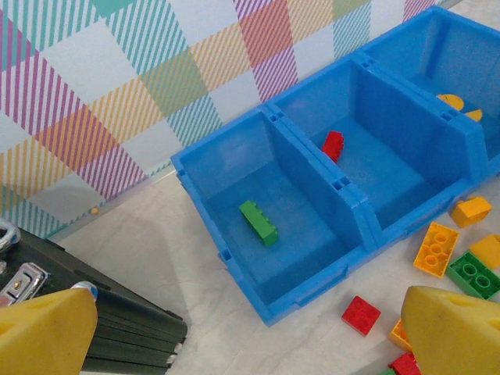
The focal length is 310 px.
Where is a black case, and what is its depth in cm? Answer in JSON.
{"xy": [137, 339], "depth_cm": 29.4}
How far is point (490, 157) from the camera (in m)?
0.42
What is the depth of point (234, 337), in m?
0.38
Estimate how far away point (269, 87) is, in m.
0.59
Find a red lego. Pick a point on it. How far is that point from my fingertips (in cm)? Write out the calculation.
Where the fingertips would meet: at (248, 304), depth ≈ 9.3 cm
Red lego: at (360, 316), depth ≈ 34.6 cm
Forward = object depth - fingertip depth = 34.6 - 9.3 = 25.3 cm
Right of the fingertips ≈ 13.0 cm
Down from the fingertips ≈ 11.0 cm
Total distance = sqrt(forward^2 + right^2 + down^2) = sqrt(25.3^2 + 13.0^2 + 11.0^2) = 30.5 cm
